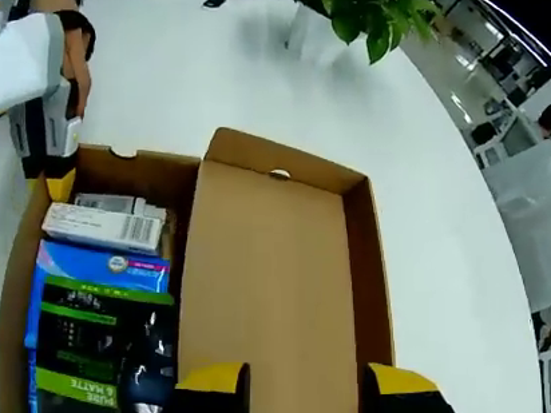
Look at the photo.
**Which one's further back, the point at [515, 292] or the point at [258, 195]?**
The point at [515, 292].

**Which one's further back, the point at [466, 181] or the point at [483, 174]?**
The point at [483, 174].

**Which one's further back, the point at [439, 300] or the point at [234, 227]?**
The point at [439, 300].

**From where this photo was taken, how far away is the point at [253, 316]?**
About 199 mm.

**Estimate the true distance between the point at [466, 181] and the point at [258, 195].**
About 611 mm.

